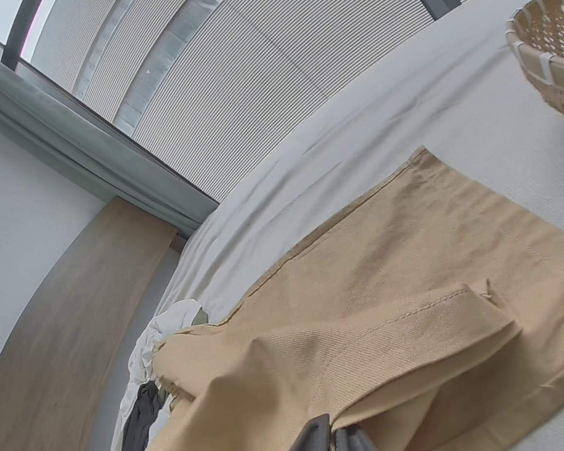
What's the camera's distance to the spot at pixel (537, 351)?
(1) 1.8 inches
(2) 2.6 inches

(2)

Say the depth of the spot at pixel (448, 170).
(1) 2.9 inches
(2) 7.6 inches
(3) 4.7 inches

(2)

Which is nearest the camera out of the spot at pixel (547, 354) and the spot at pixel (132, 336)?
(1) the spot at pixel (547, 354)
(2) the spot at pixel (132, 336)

(1)

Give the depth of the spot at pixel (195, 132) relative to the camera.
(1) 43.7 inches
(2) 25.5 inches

(1)

